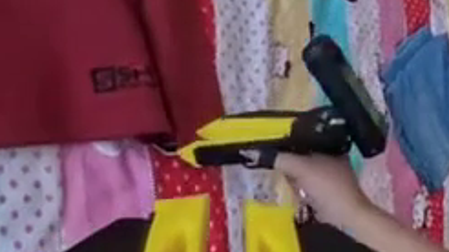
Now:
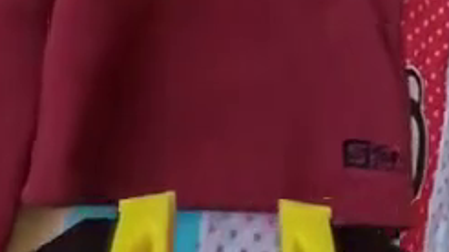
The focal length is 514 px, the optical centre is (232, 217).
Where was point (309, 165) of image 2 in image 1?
[62, 100]
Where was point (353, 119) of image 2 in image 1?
[94, 51]
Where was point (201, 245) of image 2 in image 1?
out of view
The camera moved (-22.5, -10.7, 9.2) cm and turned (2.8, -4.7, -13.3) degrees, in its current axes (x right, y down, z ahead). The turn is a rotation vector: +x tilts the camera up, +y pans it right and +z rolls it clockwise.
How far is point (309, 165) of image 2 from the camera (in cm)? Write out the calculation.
Match in image 1: (62, 100)
Lens distortion: too large to triangulate
Estimated depth ≈ 56.3 cm
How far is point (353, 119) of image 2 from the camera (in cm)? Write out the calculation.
Match in image 1: (94, 51)
Lens distortion: too large to triangulate
Estimated depth ≈ 58.4 cm
